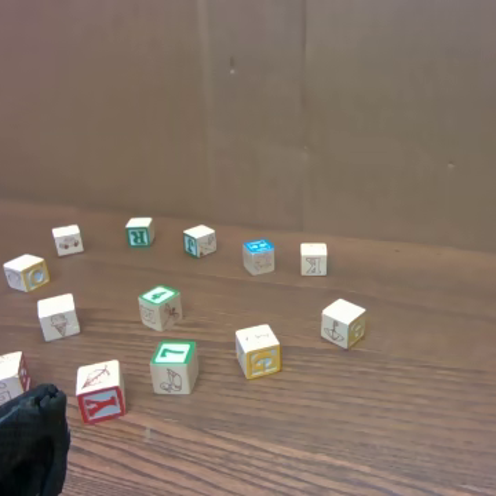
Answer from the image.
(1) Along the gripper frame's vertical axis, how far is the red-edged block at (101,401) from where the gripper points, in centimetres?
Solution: The TCP, moving up or down in the gripper's own frame to center on the red-edged block at (101,401), needs to go 16.4 cm down.
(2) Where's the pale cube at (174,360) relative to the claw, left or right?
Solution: It's left for the pale cube at (174,360).
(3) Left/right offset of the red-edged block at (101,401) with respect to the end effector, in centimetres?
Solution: Roughly 14.5 cm to the left for the red-edged block at (101,401).
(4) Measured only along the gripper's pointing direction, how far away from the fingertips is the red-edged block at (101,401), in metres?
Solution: Close to 0.172 m.
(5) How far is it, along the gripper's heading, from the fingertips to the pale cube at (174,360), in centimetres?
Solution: 20.4 cm forward.
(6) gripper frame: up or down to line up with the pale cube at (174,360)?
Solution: In the tool frame, pointing straight at the pale cube at (174,360) requires the gripper to move down.
